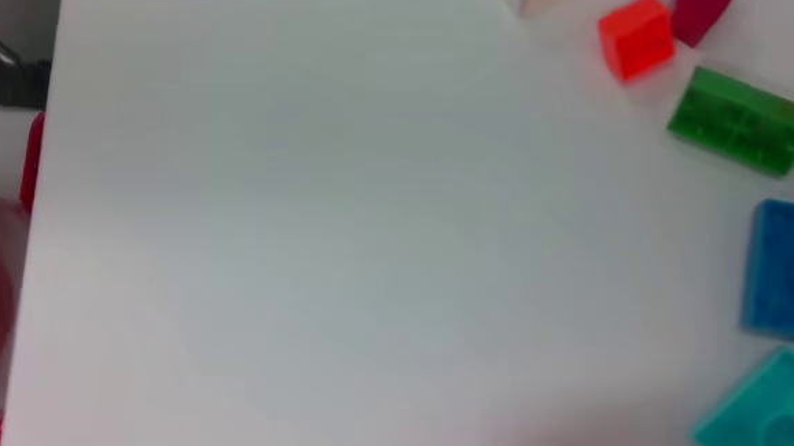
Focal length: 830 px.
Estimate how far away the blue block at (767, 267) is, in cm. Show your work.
Physical size ≈ 3.2 cm
Edge pixels: (767, 201), (767, 332)
Apparent size = 332 − 201 = 131 px
Depth = focal length × physical size ÷ apparent size = 830 × 3.2 ÷ 131 = 20.3 cm
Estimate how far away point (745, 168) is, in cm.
21.8
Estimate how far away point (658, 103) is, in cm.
22.5
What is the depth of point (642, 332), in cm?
21.3
